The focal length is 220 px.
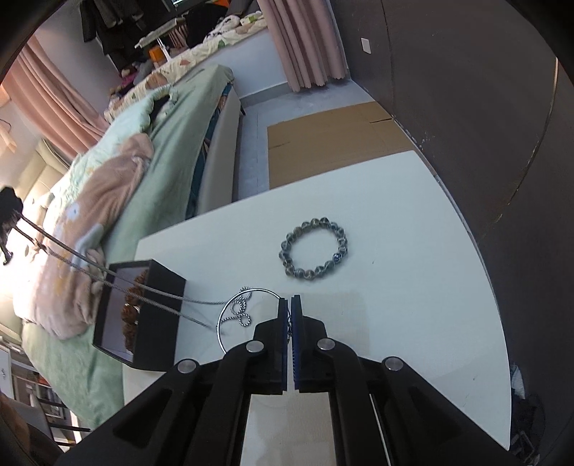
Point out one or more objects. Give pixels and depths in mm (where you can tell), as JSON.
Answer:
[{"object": "dark panelled wall", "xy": [484, 125]}, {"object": "green sheet", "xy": [172, 161], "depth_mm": 485}, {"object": "open black box", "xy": [158, 323], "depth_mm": 195}, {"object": "dark beaded bracelet", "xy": [311, 249]}, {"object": "peach blanket", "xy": [104, 201], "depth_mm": 399}, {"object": "thin silver hoop", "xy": [230, 305]}]

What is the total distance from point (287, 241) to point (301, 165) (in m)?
0.80

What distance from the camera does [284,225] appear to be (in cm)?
24.2

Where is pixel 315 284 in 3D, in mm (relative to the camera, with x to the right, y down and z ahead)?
(27, 35, 200)

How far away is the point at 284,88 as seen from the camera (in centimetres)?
134.1

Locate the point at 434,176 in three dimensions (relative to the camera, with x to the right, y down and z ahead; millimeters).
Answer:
(584, -274, 699)

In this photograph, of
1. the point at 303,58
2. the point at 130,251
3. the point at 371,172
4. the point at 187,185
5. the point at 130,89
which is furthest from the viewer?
the point at 130,89

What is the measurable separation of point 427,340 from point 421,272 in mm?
60

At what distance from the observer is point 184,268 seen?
10.24 inches

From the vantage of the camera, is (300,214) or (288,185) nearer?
(300,214)

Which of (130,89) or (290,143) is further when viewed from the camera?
(130,89)

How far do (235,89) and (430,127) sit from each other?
136.5 cm

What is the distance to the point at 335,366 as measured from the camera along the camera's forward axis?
0.07 meters

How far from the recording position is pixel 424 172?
0.690 ft

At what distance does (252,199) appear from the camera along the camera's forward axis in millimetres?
277

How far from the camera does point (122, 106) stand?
45.36 inches

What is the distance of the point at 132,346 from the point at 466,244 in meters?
0.34

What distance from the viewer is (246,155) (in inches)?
43.81
